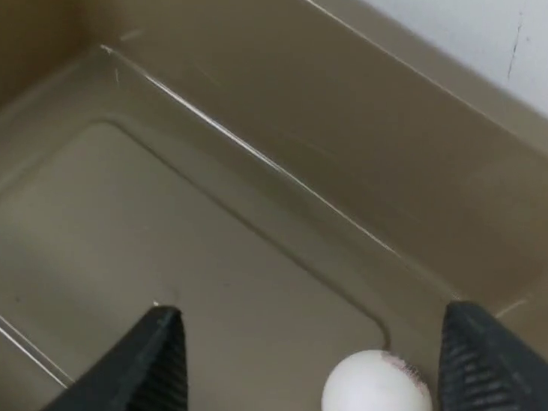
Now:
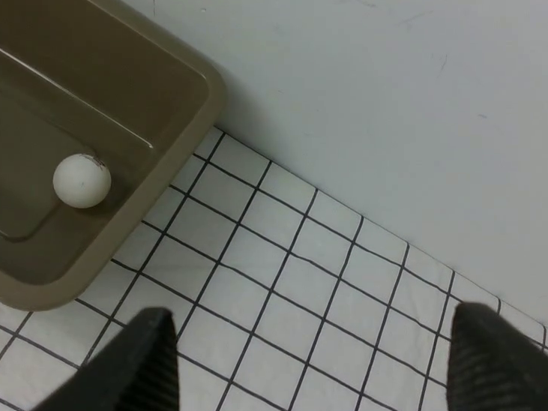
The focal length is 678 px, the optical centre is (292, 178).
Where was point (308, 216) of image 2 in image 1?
out of view
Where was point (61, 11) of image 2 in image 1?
[338, 75]
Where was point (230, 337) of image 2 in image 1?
out of view
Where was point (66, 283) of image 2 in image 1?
out of view
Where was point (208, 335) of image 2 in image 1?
out of view
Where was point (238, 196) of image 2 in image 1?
out of view
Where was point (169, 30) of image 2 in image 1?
[543, 107]
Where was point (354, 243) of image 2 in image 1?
out of view
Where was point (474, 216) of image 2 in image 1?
out of view
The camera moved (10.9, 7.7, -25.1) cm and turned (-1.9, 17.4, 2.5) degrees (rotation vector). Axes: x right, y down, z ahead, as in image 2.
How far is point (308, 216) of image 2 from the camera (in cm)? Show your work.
In image 1: out of view, so can't triangulate
Estimated depth ≈ 58.0 cm
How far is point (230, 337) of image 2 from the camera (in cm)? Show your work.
In image 1: out of view, so can't triangulate
Estimated depth ≈ 50.0 cm
